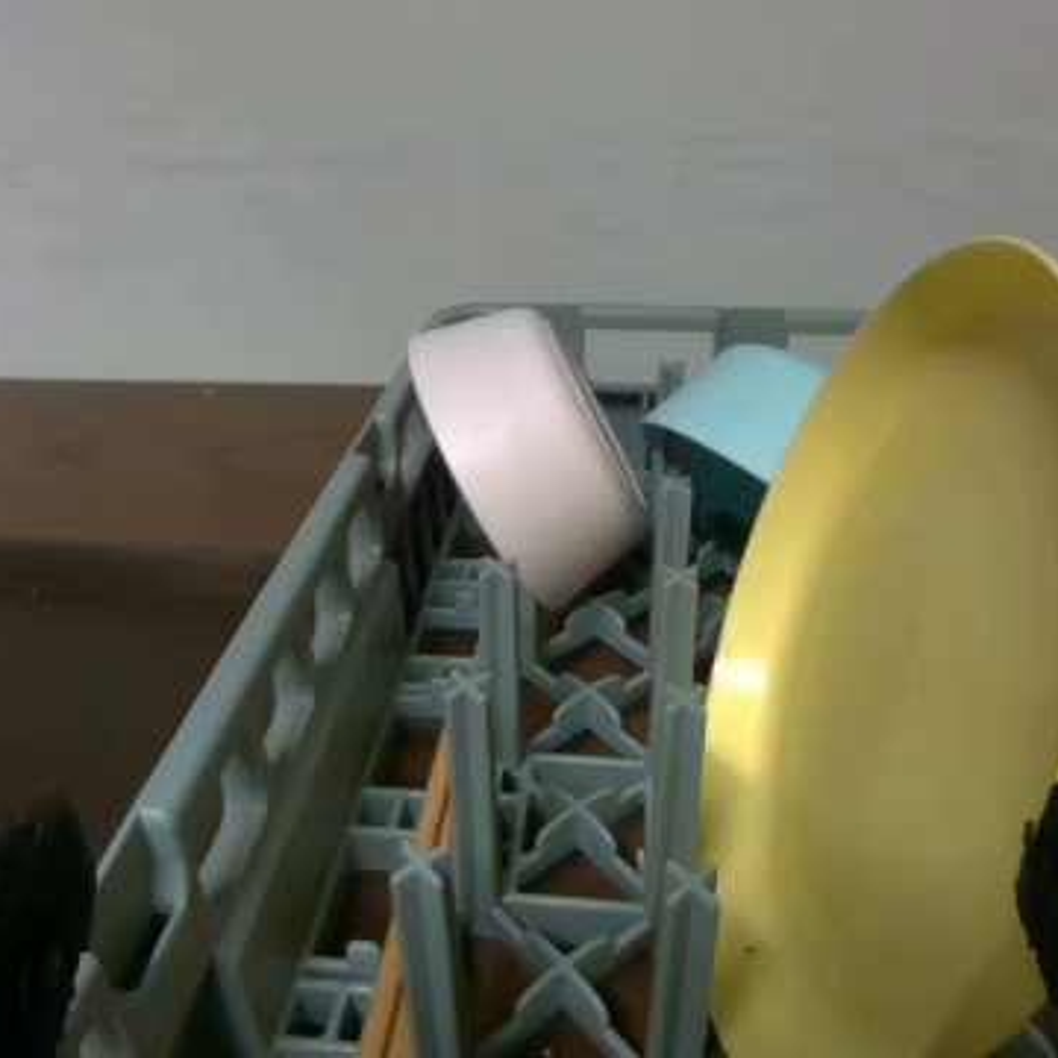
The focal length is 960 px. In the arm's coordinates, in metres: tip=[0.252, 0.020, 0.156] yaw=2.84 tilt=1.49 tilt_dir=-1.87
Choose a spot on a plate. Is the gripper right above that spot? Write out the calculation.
Plate: at (936, 677)
Going straight down, the gripper lands: below the image
Gap right in the image ≈ 0.089 m
Gap up in the image ≈ 0.110 m
Image right, in the arm's axes = (cos(yaw), sin(yaw)) = (cos(2.84), sin(2.84)) = (-0.955, 0.297)
Image up, in the arm's axes = (-sin(yaw), cos(yaw)) = (-0.297, -0.955)
Move = gap right × image right + gap up × image up = 0.089 × (-0.955, 0.297) + 0.110 × (-0.297, -0.955) = (-0.118, -0.079) m
New position = tip + move = (0.252, 0.020) + (-0.118, -0.079) = (0.134, -0.059) m
Distance to move = √((-0.118)² + (-0.079)²) = 0.142 m
Lined up (within 0.02 m)? 0.142 ≥ 0.02, so no
